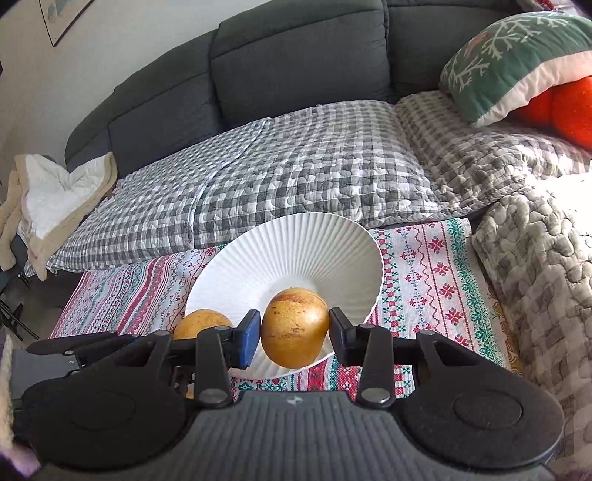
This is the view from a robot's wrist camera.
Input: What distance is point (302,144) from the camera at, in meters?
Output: That's 0.489 m.
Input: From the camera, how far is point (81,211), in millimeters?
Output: Its depth is about 870 mm.
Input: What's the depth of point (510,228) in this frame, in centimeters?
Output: It's 20.2 cm away.
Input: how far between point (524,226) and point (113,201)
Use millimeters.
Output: The distance is about 1007 mm.
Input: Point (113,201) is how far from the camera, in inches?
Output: Point (113,201) sits about 30.1 in away.
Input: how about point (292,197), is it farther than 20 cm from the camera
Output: Yes.
